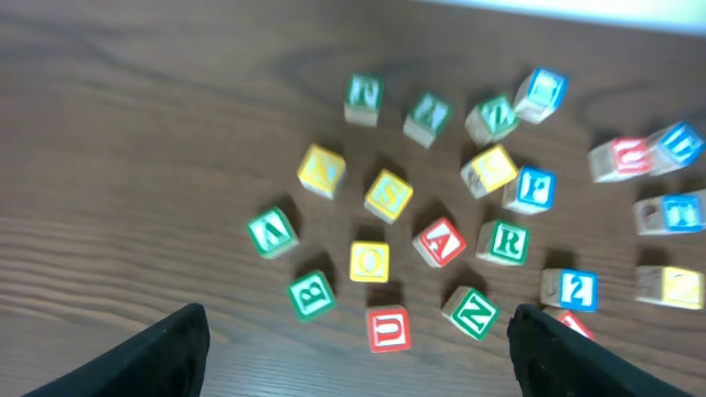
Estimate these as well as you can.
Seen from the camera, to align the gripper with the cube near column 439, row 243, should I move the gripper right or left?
Right

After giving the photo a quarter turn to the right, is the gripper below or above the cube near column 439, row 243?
Above

